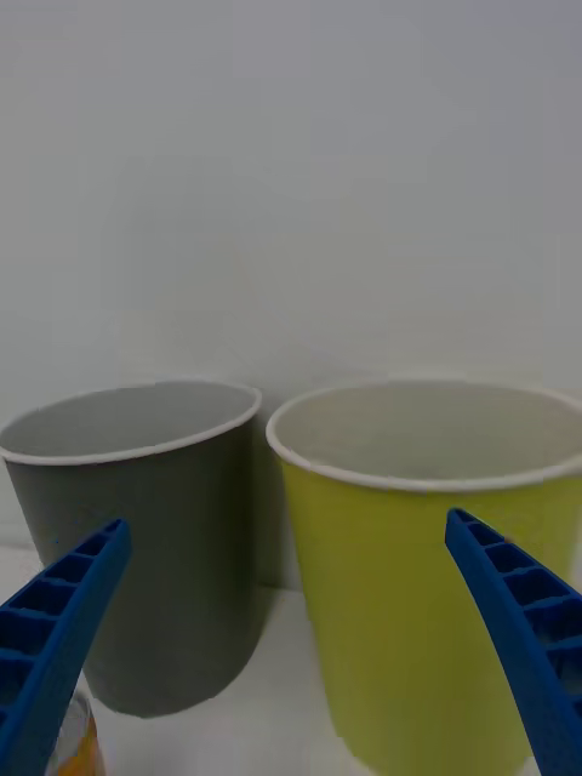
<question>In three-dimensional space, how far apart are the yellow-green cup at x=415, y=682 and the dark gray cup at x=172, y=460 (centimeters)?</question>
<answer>Roughly 19.6 cm.</answer>
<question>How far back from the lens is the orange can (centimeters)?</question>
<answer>Roughly 21.0 cm.</answer>
